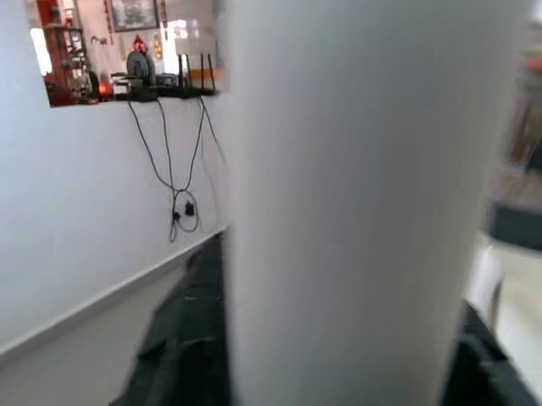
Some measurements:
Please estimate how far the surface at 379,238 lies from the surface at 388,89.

23 millimeters

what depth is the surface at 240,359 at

60 millimeters

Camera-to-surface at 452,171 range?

51 millimeters

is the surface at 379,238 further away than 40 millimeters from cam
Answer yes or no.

yes

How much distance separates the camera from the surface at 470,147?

51 millimeters

